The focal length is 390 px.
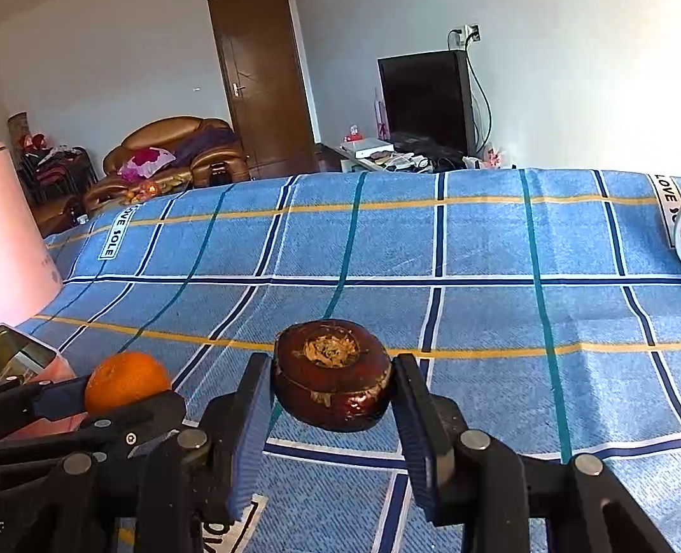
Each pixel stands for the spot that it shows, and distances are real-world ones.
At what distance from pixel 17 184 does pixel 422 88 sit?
162.7 centimetres

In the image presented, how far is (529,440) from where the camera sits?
0.16 meters

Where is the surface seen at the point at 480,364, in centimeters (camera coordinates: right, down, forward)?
(8.2, 5.2, 21.6)

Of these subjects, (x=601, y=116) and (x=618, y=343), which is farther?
(x=601, y=116)

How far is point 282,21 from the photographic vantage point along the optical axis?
363.7 centimetres

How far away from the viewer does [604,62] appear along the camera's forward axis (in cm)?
82.5

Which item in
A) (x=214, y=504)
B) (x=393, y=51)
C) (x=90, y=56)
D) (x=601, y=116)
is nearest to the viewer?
(x=214, y=504)

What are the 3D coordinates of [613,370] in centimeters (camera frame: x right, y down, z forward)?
(15.9, 5.6, 18.3)

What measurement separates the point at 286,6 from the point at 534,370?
4583 millimetres

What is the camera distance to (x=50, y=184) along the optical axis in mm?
2999

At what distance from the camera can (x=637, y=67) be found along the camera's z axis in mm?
724

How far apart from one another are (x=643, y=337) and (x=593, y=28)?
1.12m

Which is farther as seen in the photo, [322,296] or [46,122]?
[46,122]

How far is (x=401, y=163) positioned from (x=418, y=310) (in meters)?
1.62

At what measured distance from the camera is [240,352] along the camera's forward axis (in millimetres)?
262

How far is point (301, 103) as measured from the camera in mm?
4127

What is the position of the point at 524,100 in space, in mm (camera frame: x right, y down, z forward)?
(688, -647, 1233)

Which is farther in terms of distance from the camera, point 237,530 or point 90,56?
point 90,56

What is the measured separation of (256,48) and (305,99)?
83.2 centimetres

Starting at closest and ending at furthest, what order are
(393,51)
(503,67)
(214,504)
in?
(214,504)
(503,67)
(393,51)

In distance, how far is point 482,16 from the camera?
1.24m

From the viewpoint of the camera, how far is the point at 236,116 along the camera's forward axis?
12.890 ft

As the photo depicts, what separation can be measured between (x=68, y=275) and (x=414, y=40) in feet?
6.54
